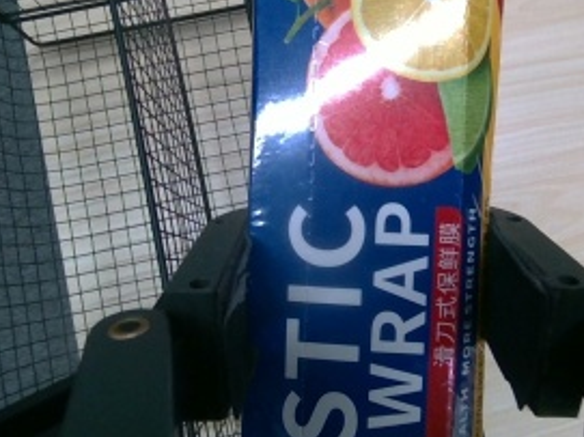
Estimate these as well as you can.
(1) Locate any box and estimate the distance from the camera (cm). Answer "can't see it" if you can't see it.
Solution: (369, 171), 8 cm
(2) The point at (421, 117) is how far from the camera? Round it.
Solution: 8 cm from the camera.
(3) Range to the point at (203, 196)? Round it.
Solution: It's 37 cm away.
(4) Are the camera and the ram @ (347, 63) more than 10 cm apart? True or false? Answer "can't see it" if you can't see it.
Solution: can't see it
